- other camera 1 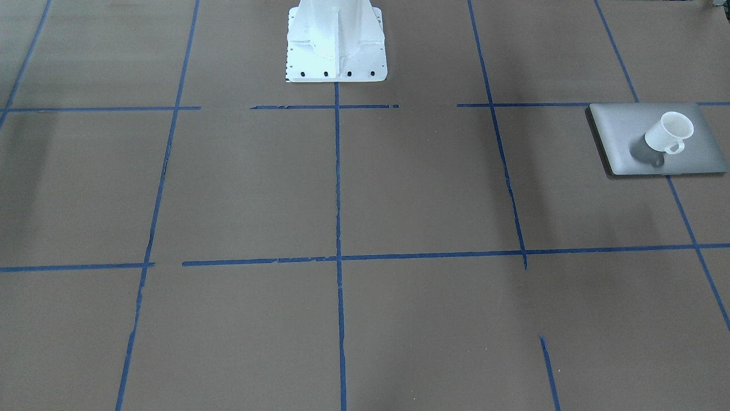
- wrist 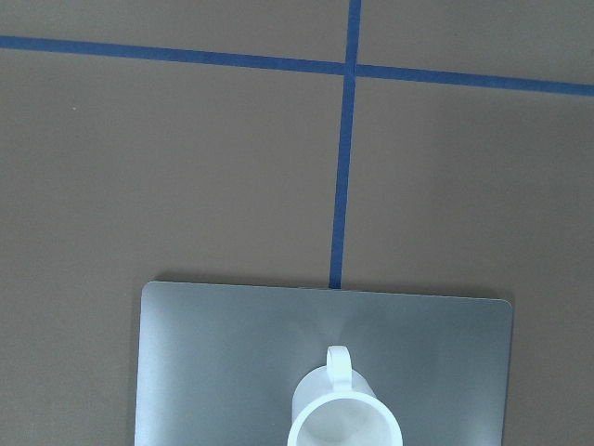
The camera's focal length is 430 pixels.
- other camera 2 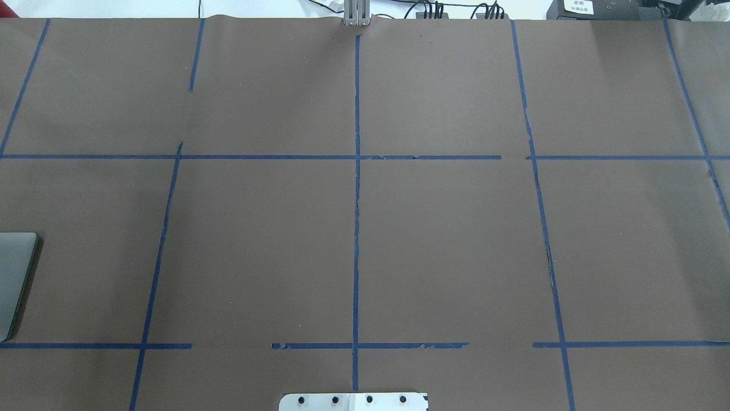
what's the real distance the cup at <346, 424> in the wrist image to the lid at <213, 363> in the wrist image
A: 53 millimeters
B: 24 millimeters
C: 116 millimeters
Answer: C
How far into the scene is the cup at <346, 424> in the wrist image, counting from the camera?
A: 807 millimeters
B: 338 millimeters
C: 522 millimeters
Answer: B
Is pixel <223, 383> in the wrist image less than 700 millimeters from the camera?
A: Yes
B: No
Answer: A
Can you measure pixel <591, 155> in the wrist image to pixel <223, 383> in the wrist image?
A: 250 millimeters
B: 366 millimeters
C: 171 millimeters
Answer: B
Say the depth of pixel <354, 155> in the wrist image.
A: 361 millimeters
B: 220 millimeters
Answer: A
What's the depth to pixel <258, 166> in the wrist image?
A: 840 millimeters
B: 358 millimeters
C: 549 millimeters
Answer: B
